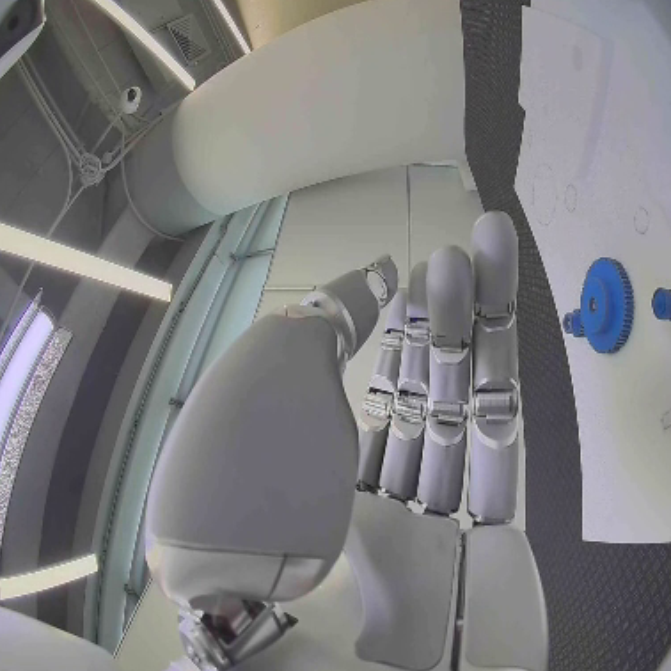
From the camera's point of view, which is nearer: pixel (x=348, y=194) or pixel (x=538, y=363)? Closer: pixel (x=538, y=363)
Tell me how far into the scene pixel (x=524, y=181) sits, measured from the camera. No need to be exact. 0.26 m from the camera.
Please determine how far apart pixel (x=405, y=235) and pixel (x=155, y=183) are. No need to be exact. That's roughly 1.66 m.
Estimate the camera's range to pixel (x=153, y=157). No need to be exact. 1.17 m, roughly.
